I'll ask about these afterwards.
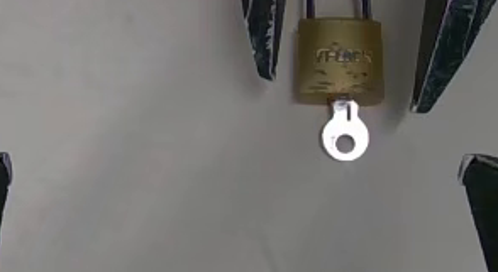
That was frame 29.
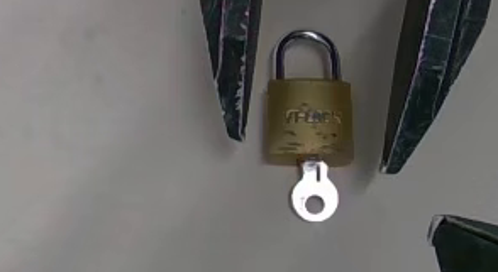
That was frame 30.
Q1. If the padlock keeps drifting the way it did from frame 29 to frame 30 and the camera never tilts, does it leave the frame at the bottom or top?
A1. bottom

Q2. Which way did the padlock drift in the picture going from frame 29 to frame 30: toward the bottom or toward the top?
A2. toward the bottom

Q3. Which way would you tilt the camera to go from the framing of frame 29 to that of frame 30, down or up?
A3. up

